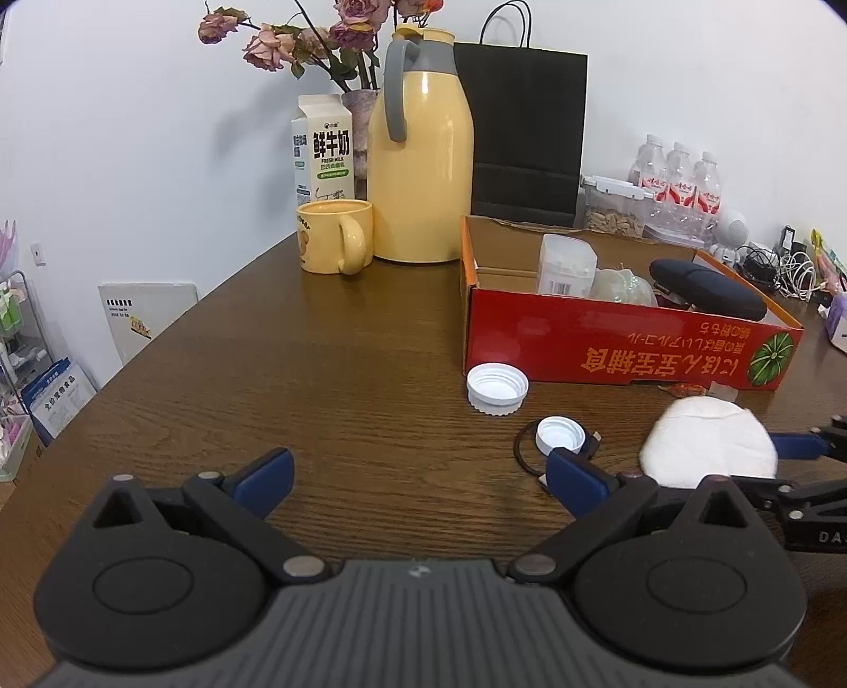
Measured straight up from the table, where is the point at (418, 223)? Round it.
Its height is 2 inches.
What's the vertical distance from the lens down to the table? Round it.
It's 7 inches up.
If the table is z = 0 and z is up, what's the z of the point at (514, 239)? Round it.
Its height is 2 inches.
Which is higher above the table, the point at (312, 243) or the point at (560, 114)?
It's the point at (560, 114).
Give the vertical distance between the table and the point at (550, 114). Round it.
It's 8 inches up.
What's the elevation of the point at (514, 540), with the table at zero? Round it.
Its height is 0 inches.
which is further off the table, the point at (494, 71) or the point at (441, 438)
It's the point at (494, 71).
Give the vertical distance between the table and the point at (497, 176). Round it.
It's 4 inches up.
